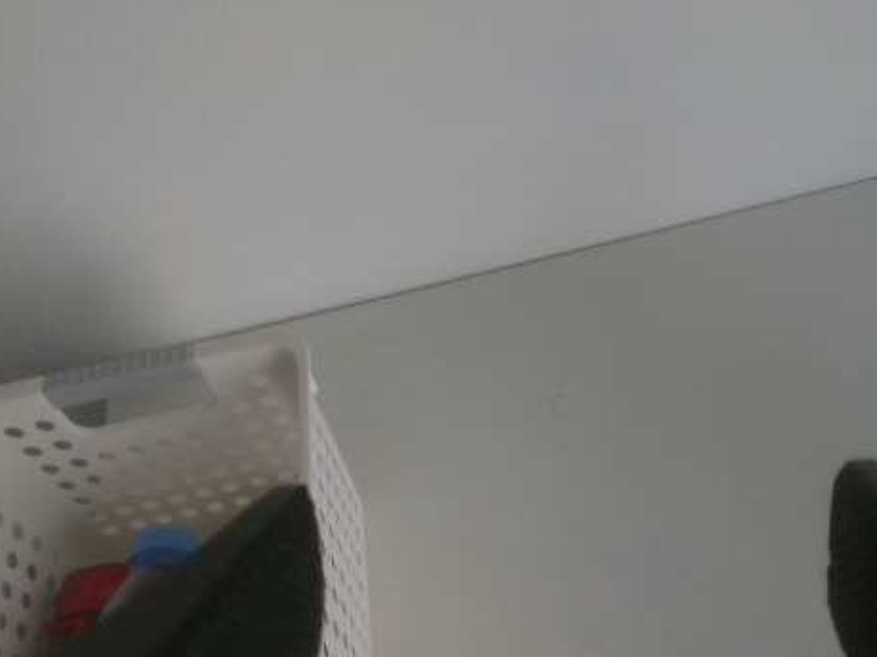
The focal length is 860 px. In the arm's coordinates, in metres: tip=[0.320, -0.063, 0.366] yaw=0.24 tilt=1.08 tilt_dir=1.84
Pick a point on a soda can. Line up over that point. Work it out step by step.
Soda can: at (86, 595)
Going straight down, the gripper lands: below the picture
Offset right in the picture ≈ -0.258 m
Offset up in the picture ≈ 0.129 m
Picture right, in the arm's axes = (cos(yaw), sin(yaw)) = (cos(0.24), sin(0.24)) = (0.971, 0.238)
Picture up, in the arm's axes = (-sin(yaw), cos(yaw)) = (-0.238, 0.971)
Move = offset right × picture right + offset up × picture up = -0.258 × (0.971, 0.238) + 0.129 × (-0.238, 0.971) = (-0.281, 0.064) m
Goal = tip + move = (0.320, -0.063) + (-0.281, 0.064) = (0.039, 0.001) m
Length of the move = √((-0.281)² + 0.064²) = 0.288 m
Lined up before the move (within 0.02 m)? 0.288 ≥ 0.02, so no
